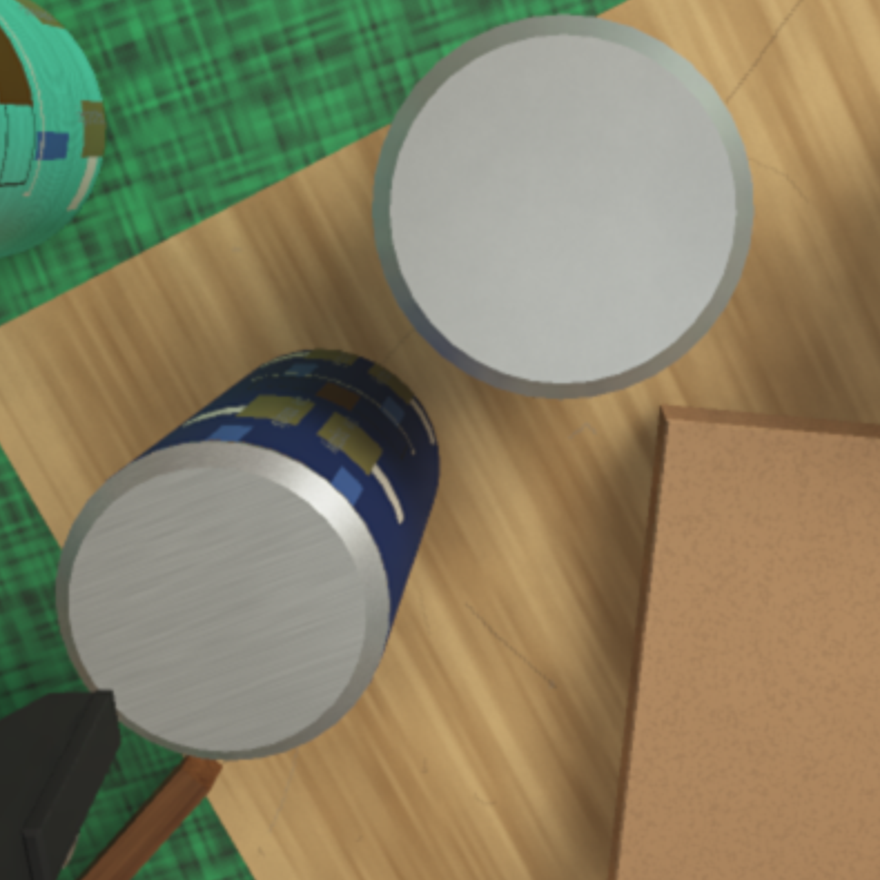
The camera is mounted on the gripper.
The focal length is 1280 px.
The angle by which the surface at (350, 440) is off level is 90°.
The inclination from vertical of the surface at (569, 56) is 90°.
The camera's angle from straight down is 14°.
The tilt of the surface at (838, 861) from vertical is 90°.
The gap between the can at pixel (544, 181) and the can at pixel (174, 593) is 3.1 centimeters.
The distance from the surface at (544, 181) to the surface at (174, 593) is 10.7 centimeters.
